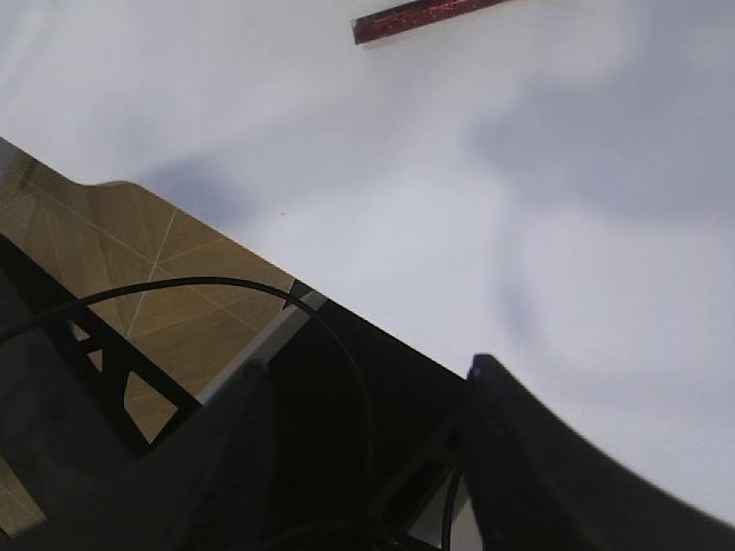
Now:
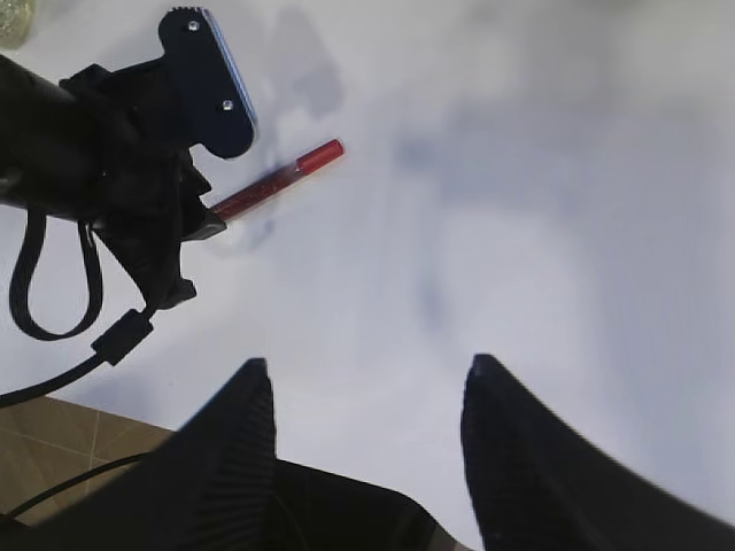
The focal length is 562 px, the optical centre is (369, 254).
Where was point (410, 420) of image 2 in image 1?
[557, 338]
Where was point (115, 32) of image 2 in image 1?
out of view
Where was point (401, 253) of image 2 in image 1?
[619, 131]
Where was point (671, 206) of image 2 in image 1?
out of view
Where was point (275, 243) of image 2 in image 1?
[451, 79]
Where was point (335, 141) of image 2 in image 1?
out of view
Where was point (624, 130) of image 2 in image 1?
out of view
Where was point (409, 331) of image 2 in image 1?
[594, 233]
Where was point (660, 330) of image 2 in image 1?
out of view
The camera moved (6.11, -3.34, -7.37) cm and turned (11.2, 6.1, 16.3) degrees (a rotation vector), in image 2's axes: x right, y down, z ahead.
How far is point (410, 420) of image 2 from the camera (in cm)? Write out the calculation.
Same point in image 1: (557, 338)
Lens distortion: small
Corrected for the turn = (557, 338) rotated by (-11.2, -6.1, -16.3) degrees = (531, 400)
Disparity in x = 531 - 410 = 121 px
Pixels from centre = 531 - 369 = 162 px
Depth = (focal length × move right - pixels from centre × move ahead) / disparity = (562 × 6.11 - 162 × (-7.37)) / 121 = (3433.82 - (-1193.94)) / 121 = 4627.76 / 121 = 38.2 cm
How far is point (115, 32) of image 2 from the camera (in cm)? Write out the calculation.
Same point in image 1: out of view, so can't triangulate
Depth ≈ 46.5 cm
